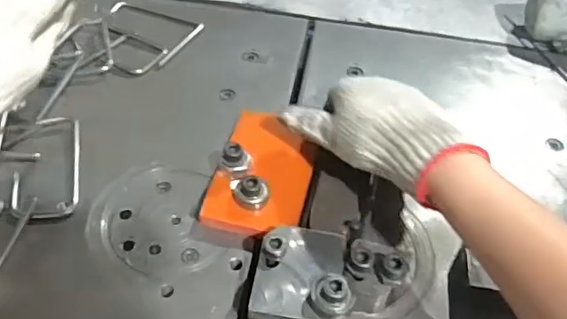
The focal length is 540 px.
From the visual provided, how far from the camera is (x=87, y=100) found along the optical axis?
1.652ft

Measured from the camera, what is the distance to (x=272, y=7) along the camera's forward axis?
638mm

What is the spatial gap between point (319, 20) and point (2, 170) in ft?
1.207

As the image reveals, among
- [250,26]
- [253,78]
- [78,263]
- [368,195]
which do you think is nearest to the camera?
[78,263]

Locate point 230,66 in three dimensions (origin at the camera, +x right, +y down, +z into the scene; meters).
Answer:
(-0.054, -0.095, 0.558)

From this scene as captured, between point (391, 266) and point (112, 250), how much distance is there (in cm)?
20.5

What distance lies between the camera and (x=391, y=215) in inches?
17.44

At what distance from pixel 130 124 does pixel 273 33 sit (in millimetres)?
197

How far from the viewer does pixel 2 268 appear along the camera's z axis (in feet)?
1.279

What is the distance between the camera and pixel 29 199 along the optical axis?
427 mm

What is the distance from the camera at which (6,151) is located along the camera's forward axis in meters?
0.448

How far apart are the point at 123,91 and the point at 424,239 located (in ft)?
1.006

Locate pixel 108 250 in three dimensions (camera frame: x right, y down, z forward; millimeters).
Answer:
(-131, 68, 407)

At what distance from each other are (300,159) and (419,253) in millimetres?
122

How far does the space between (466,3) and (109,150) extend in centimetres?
47.3

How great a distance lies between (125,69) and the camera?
0.541 metres

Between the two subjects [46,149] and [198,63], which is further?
[198,63]

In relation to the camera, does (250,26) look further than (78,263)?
Yes

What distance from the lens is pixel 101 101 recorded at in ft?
1.660

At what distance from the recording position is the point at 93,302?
38.0 centimetres

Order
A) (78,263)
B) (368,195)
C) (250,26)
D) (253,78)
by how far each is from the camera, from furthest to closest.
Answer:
1. (250,26)
2. (253,78)
3. (368,195)
4. (78,263)

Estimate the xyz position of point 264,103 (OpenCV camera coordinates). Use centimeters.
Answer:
(-1.8, -5.4, 52.3)
